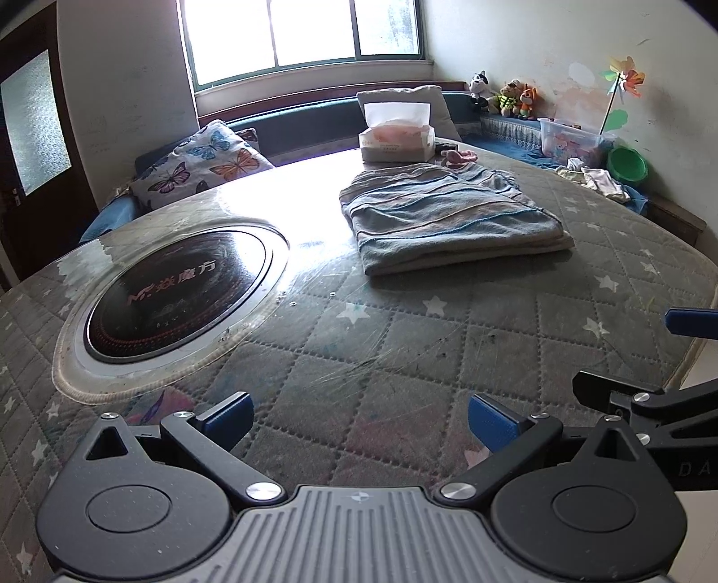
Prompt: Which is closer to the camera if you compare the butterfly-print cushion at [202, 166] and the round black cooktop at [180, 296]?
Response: the round black cooktop

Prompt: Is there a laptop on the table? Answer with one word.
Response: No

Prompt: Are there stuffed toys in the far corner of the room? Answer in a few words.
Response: Yes, several stuffed toys.

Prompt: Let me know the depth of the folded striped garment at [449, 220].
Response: roughly 0.30 m

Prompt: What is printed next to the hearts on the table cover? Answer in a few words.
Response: The cover has stars, not hearts.

